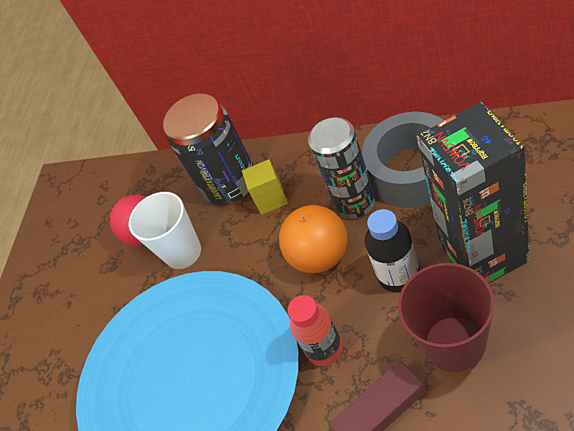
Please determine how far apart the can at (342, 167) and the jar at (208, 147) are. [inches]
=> around 6.8 inches
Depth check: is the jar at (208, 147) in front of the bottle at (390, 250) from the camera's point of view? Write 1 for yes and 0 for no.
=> 0
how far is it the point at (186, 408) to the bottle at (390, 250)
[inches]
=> around 11.3 inches
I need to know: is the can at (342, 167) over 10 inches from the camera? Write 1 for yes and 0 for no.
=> 1
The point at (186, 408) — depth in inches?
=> around 31.5 inches
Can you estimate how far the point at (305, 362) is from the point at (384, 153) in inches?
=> around 11.3 inches
